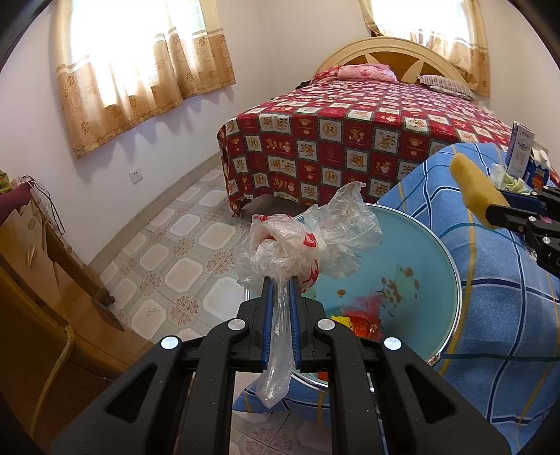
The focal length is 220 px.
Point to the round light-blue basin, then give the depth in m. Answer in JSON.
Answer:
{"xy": [433, 245], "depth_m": 0.199}

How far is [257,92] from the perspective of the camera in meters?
2.11

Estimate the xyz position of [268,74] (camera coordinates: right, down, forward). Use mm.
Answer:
(-148, -1944, 2181)

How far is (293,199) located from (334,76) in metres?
1.61

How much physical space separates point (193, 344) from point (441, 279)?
235 mm

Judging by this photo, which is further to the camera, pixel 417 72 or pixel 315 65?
pixel 315 65

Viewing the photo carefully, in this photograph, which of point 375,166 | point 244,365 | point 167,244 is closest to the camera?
point 244,365

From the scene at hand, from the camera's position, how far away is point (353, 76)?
157.0 centimetres

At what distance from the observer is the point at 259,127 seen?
2.670ft

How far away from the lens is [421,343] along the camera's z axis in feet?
0.58

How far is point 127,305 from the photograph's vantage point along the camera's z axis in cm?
88.0

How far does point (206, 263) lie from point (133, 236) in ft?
2.45

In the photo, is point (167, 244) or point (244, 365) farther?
point (167, 244)

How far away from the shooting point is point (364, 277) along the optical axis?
321mm

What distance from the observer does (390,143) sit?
606 mm

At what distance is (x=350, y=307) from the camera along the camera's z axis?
354 mm

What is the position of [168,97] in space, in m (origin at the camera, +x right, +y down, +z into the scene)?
(-0.792, -0.945, 1.166)

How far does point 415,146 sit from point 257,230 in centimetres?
68.2
